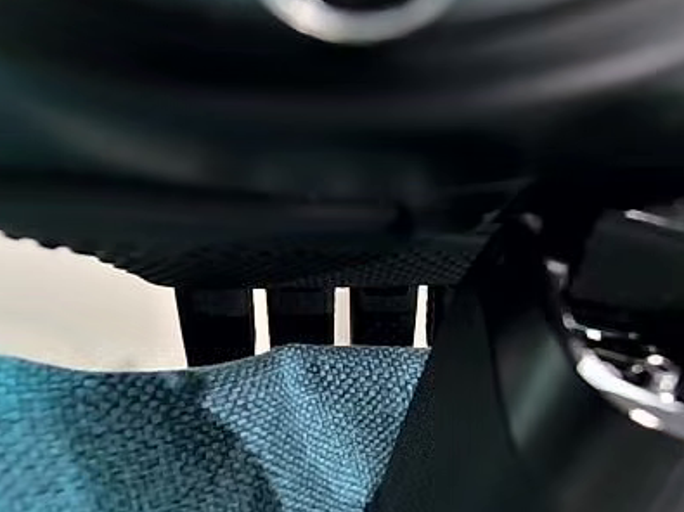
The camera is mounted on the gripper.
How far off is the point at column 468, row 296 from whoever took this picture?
7.0 cm.
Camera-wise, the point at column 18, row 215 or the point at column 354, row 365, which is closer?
The point at column 18, row 215.
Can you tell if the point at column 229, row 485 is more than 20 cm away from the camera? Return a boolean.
False
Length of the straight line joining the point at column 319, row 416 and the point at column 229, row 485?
1.9 cm.
